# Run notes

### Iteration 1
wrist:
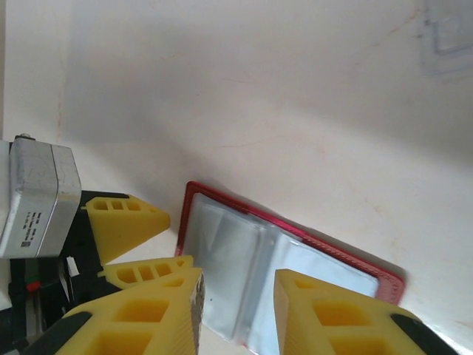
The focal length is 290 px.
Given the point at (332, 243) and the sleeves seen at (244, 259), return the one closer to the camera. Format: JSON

{"answer": "point at (332, 243)"}

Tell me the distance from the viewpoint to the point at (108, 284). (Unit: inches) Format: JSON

{"answer_in": 6.0}

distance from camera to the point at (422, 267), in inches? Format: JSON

{"answer_in": 5.8}


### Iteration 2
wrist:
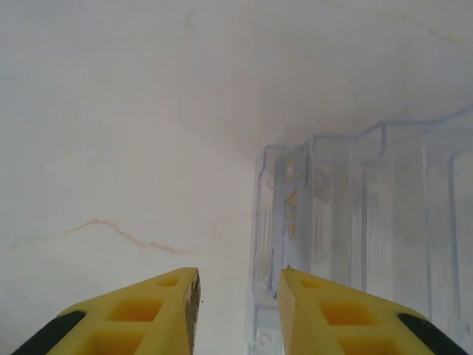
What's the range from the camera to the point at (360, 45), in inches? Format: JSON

{"answer_in": 8.1}

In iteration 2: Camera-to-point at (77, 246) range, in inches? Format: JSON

{"answer_in": 8.0}

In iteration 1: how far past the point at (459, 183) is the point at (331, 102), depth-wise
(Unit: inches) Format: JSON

{"answer_in": 1.3}

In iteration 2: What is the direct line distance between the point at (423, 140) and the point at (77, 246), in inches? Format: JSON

{"answer_in": 9.7}

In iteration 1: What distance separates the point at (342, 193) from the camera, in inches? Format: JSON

{"answer_in": 6.6}

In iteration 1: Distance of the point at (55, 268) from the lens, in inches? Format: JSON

{"answer_in": 5.9}

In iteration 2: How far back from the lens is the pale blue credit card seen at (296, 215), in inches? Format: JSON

{"answer_in": 7.5}

